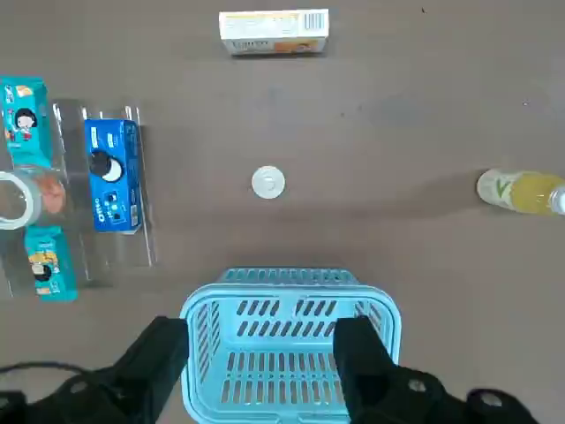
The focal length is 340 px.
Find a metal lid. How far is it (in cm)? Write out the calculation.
Pixel: (267, 183)
Edges: (268, 165), (268, 199)
Size in the image = 199 - 165 = 34 px
True size ≈ 6.0 cm
Depth = focal length × true size / size in the image = 340 × 6.0 / 34 = 60.0 cm
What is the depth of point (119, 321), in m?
0.676
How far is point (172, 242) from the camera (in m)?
0.646
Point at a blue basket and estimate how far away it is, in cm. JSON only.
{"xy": [291, 349], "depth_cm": 68.1}
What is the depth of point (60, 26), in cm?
56.8
